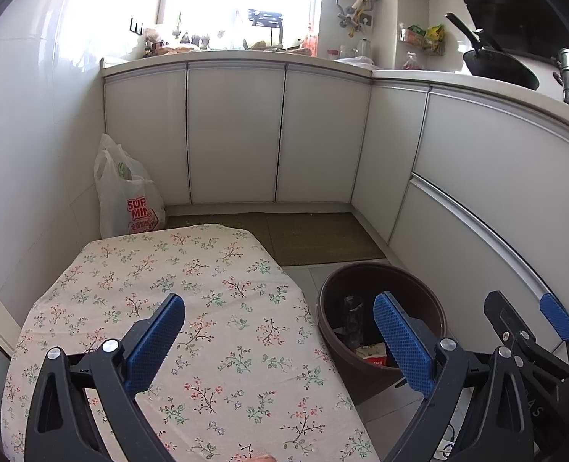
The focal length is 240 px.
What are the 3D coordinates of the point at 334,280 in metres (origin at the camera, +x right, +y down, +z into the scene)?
(0.100, 0.098, 0.451)

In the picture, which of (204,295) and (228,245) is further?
(228,245)

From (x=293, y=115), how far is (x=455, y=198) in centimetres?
71.9

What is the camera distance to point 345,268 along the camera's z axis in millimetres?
470

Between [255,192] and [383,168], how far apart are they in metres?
0.597

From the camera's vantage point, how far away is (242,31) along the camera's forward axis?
3.438 ft

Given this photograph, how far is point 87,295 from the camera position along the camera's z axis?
34.8 cm

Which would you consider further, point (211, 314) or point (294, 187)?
point (294, 187)

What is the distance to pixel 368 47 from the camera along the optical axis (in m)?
1.104

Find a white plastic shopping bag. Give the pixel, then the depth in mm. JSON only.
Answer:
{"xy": [129, 196], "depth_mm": 776}

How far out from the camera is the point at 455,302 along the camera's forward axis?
546 mm

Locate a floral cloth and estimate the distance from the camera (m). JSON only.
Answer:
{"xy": [192, 295], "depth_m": 0.405}

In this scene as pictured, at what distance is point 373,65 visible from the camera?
995mm

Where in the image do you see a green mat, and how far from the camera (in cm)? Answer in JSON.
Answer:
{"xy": [311, 236], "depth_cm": 108.3}

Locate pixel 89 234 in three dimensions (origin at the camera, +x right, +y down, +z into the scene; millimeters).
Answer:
(-783, 12, 704)

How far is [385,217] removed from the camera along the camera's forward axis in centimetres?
92.3

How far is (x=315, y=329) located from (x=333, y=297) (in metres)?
0.109

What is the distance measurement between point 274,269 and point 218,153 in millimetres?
680

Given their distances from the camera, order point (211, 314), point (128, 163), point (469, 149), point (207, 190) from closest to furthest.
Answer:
point (211, 314), point (469, 149), point (128, 163), point (207, 190)

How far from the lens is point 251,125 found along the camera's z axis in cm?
92.4
